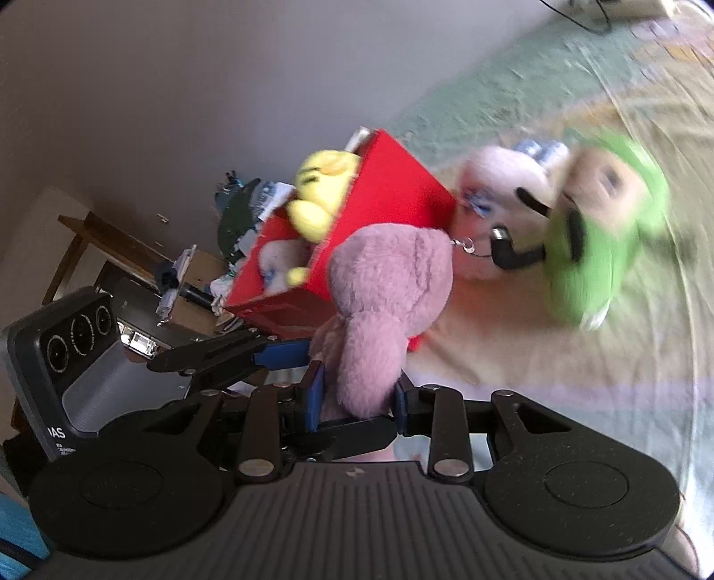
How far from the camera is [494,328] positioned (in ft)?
0.821

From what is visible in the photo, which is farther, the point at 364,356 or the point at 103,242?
the point at 103,242

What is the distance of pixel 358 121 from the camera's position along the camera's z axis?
77.1 cm

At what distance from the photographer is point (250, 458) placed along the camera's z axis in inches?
2.24

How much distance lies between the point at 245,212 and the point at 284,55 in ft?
1.522

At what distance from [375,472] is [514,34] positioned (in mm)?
699

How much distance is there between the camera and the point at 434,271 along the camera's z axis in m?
0.136

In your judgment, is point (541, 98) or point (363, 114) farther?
point (363, 114)

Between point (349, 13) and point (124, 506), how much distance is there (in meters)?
0.752

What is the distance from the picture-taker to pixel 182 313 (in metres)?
1.269

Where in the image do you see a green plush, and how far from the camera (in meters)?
(594, 232), 0.161 meters

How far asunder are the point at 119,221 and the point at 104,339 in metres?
2.445

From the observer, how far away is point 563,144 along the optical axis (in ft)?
0.881

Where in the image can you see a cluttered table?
(195, 292)

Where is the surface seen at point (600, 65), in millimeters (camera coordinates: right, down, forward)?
(299, -274, 254)

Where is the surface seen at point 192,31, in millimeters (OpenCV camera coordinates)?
(-429, -661, 582)

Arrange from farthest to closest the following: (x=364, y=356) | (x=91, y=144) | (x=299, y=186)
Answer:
1. (x=91, y=144)
2. (x=299, y=186)
3. (x=364, y=356)

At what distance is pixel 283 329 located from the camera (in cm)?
42.8

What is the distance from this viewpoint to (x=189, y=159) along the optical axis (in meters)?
1.099
